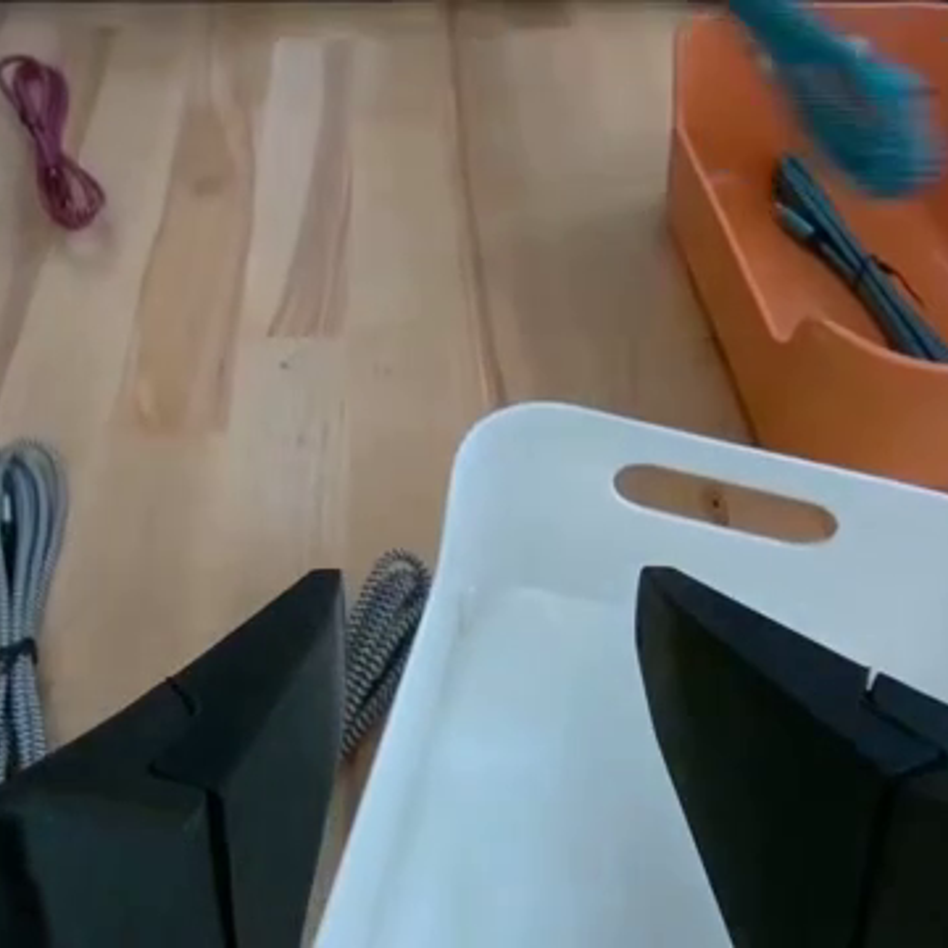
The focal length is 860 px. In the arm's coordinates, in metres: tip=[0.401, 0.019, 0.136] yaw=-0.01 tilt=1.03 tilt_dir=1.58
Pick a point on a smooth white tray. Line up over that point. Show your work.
Smooth white tray: at (520, 846)
Where the gripper would land: (488, 887)
Offset right in the image ~ 0.009 m
Offset up in the image ~ 0.010 m
Image right, in the arm's axes = (cos(yaw), sin(yaw)) = (cos(-0.01), sin(-0.01)) = (1.000, -0.010)
Image up, in the arm's axes = (-sin(yaw), cos(yaw)) = (0.010, 1.000)
Move = offset right * image right + offset up * image up = 0.009 * (1.000, -0.010) + 0.010 * (0.010, 1.000) = (0.009, 0.010) m
Target = tip + move = (0.401, 0.019) + (0.009, 0.010) = (0.410, 0.029) m
Distance to move = sqrt(0.009**2 + 0.010**2) = 0.013 m
Already lined up (within 0.02 m)? 0.013 < 0.02, so yes
